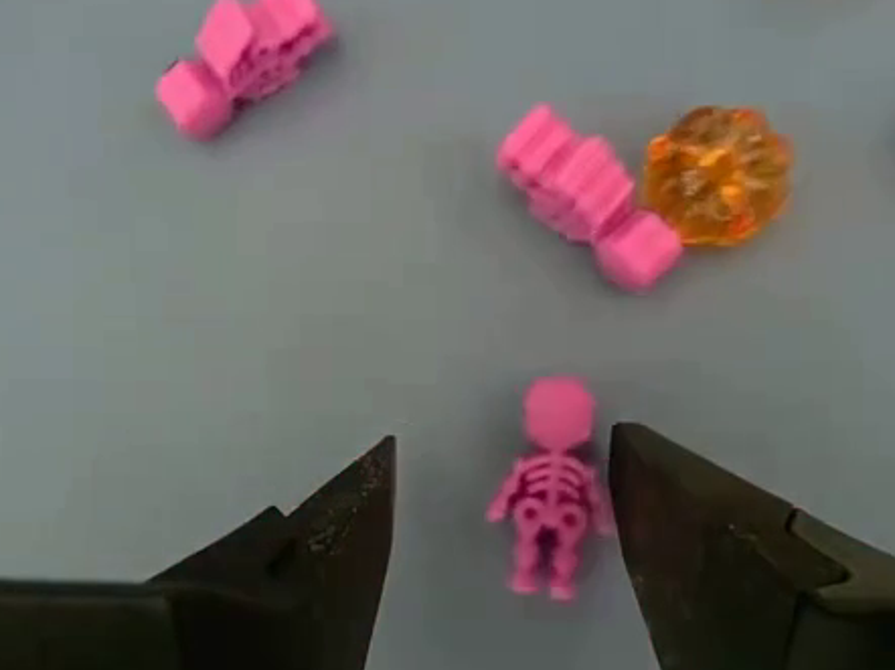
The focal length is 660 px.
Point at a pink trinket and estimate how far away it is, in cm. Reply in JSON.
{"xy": [553, 500], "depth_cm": 10.3}
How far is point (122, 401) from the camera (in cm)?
12.5
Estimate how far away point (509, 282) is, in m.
0.119
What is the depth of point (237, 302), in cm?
12.5
